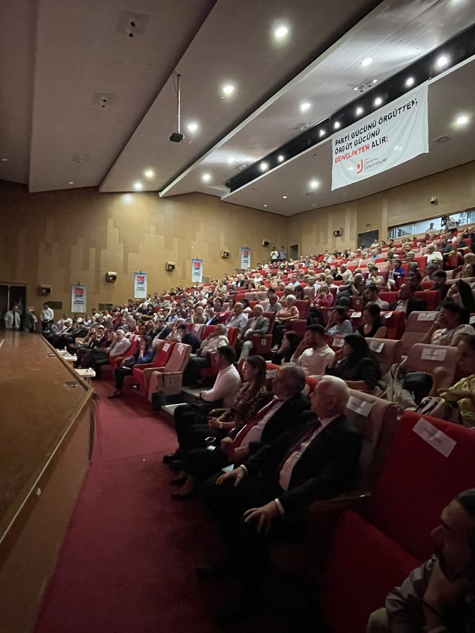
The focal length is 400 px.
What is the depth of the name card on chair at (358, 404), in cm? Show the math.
Edges: (347, 402), (371, 410)
Real span ≈ 9.2 cm
Span in pixels = √((371 - 347)² + (410 - 402)²) = 25 px
Distance = focal length × real span / span in pixels = 400 × 9.2 / 25 = 147.2 cm
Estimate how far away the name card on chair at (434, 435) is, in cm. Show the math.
Edges: (415, 423), (452, 451)
Real span ≈ 13.2 cm
Span in pixels = √((452 - 415)² + (451 - 423)²) = 46 px
Distance = focal length × real span / span in pixels = 400 × 13.2 / 46 = 114.8 cm
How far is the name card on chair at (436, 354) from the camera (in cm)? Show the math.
Edges: (421, 352), (447, 355)
Real span ≈ 14.5 cm
Span in pixels = √((447 - 421)² + (355 - 352)²) = 26 px
Distance = focal length × real span / span in pixels = 400 × 14.5 / 26 = 223.1 cm
